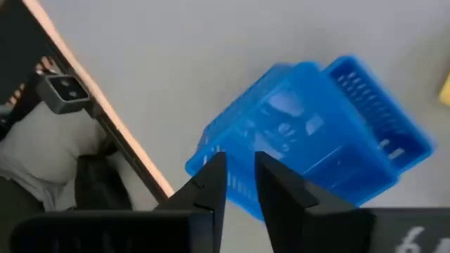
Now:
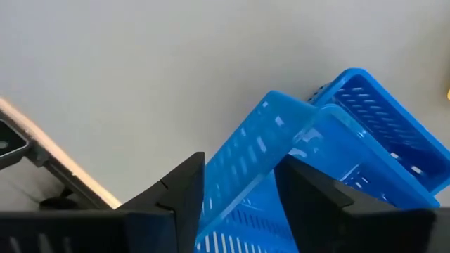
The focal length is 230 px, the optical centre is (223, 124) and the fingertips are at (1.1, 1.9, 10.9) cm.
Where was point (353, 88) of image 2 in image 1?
[349, 74]
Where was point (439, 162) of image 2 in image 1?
[415, 143]
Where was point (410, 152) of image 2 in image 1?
[395, 137]
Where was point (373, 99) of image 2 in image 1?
[363, 82]
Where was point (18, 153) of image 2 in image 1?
[80, 103]
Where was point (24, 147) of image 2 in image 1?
[86, 99]
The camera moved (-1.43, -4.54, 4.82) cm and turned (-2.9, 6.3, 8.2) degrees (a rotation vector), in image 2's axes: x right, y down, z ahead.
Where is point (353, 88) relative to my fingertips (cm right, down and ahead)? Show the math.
Match in image 1: (349, 74)
Lens distortion: small
With the camera's turn undone = (349, 74) rotated by (2.9, -6.3, -8.2) degrees = (311, 49)
Shift in x = 311 - 353 = -42 px
Pixels from centre = 311 - 223 = 88 px
Depth = (focal length * move right - pixels from centre * move ahead) / shift = (230 * (-1.43) - 88 * 4.82) / (-42) = (-328.9 - 424.16) / (-42) = -753.06 / (-42) = 17.9 cm
Right of the camera = (x - centre x) * depth / focal length = (353 - 223) * 17.9 / 230 = 10.1 cm
Down from the camera = (y - centre y) * depth / focal length = (88 - 124) * 17.9 / 230 = -2.8 cm
Offset = (right, down, depth) - fingertips = (10.1, -2.8, 17.9) - (1.1, 1.9, 10.9) = (9.0, -4.7, 7.0) cm
Is that point where the fingertips would close? no
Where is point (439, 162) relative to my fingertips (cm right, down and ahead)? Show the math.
Match in image 1: (415, 143)
Lens distortion: small
With the camera's turn undone = (415, 143) rotated by (2.9, -6.3, -8.2) degrees = (375, 107)
Shift in x = 375 - 439 = -64 px
Pixels from centre = 375 - 223 = 152 px
Depth = (focal length * move right - pixels from centre * move ahead) / shift = (230 * (-1.43) - 152 * 4.82) / (-64) = (-328.9 - 732.64) / (-64) = -1061.54 / (-64) = 16.6 cm
Right of the camera: about 15.9 cm
Down from the camera: about 2.8 cm
Offset = (right, down, depth) - fingertips = (15.9, 2.8, 16.6) - (1.1, 1.9, 10.9) = (14.8, 0.9, 5.7) cm
Is that point where the fingertips would close? no
